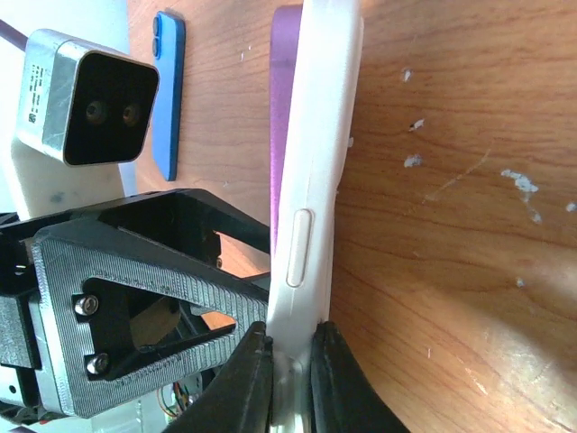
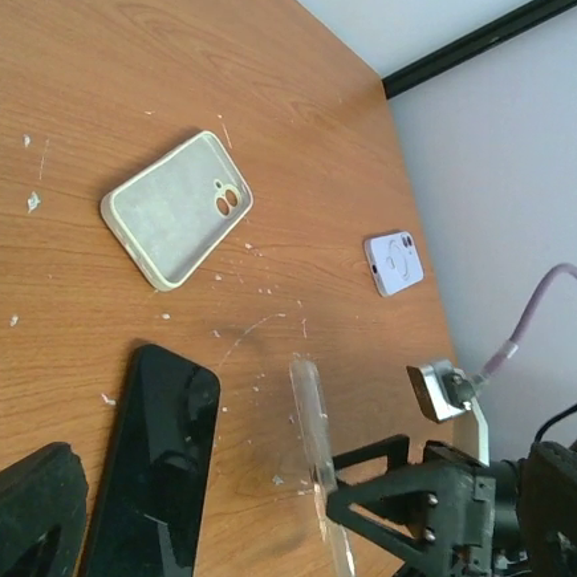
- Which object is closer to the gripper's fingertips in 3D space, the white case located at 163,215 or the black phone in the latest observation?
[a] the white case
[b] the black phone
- [b] the black phone
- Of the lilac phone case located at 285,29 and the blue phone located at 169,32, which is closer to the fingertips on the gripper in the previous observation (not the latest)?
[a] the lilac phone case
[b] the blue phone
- [a] the lilac phone case
